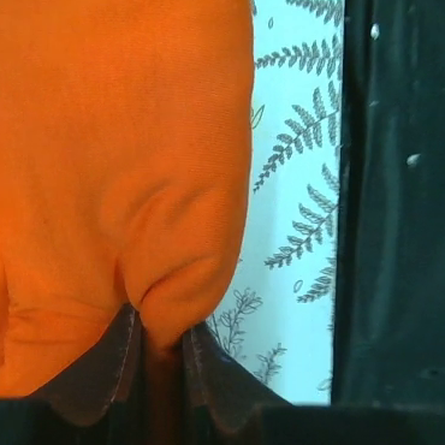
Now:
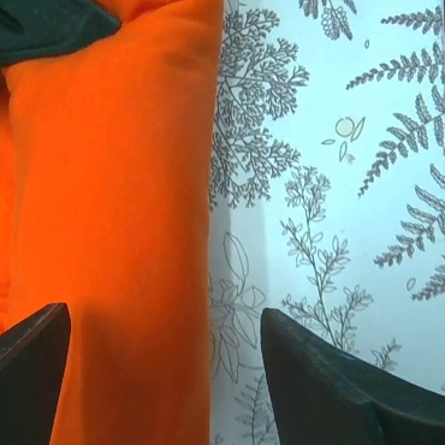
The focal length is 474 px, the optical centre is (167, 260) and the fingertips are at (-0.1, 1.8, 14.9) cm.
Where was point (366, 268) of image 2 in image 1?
[257, 270]
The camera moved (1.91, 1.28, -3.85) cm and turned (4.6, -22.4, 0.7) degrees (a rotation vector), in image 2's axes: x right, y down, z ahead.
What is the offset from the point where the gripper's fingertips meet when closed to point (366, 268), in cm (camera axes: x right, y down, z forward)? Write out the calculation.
Match in image 1: (257, 270)
Lens distortion: small
Corrected for the turn = (257, 270) rotated by (-4.6, 22.4, -0.7) degrees = (478, 311)
Disparity in x = 478 − 366 = 112 px
Pixels from centre = 478 − 167 = 311 px
Depth = (focal length × move right − pixels from centre × move ahead) ÷ disparity = (474 × 1.91 − 311 × (-3.85)) ÷ 112 = (905.34 − (-1197.35)) ÷ 112 = 2102.69 ÷ 112 = 18.8 cm
Right of the camera = (x − centre x) × depth ÷ focal length = (366 − 167) × 18.8 ÷ 474 = 7.9 cm
Down from the camera = (y − centre y) × depth ÷ focal length = (268 − 260) × 18.8 ÷ 474 = 0.3 cm
From the fingertips = (right, down, depth) − fingertips = (7.9, 0.3, 18.8) − (-0.1, 1.8, 14.9) = (8.0, -1.5, 3.9) cm
Between the fingers? no
